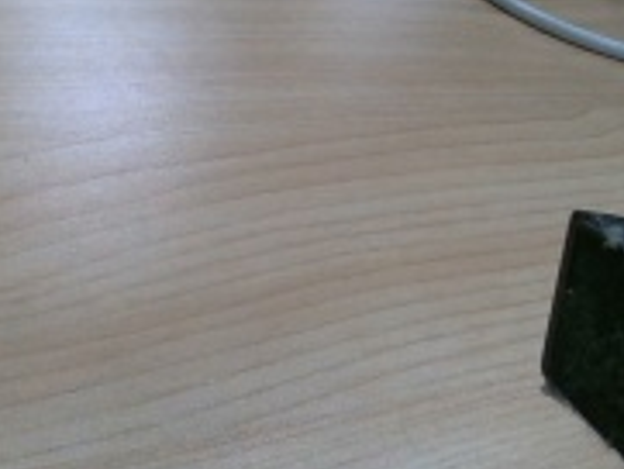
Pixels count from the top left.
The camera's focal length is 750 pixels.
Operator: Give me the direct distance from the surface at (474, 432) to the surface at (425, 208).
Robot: About 6.6 cm apart.
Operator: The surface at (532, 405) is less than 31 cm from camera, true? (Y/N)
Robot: Y
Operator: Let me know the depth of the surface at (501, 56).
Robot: 27.9 cm or so.
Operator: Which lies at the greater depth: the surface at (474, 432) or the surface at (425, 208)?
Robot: The surface at (425, 208) is the more distant one.
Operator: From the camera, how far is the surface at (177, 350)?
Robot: About 14.9 cm from the camera.
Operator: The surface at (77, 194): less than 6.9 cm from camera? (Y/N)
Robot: N
